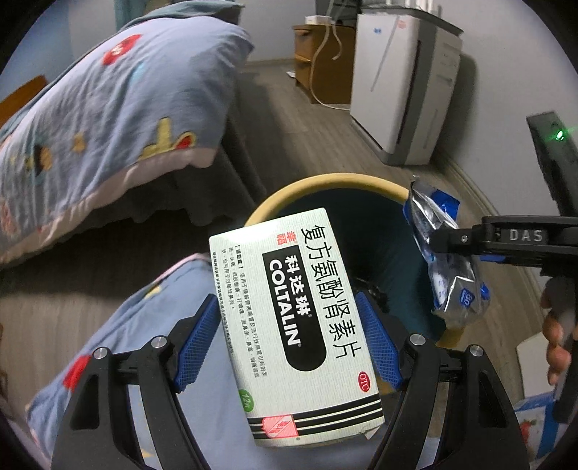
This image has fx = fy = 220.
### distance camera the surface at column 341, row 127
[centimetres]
approx. 94.7 centimetres

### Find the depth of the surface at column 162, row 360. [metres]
approx. 0.061 metres

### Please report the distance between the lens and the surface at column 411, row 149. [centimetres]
approx. 70.2 centimetres

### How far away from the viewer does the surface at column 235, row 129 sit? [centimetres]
approx. 36.4 centimetres

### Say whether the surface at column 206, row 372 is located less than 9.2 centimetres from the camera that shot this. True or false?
false

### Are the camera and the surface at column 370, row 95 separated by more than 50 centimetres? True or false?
true

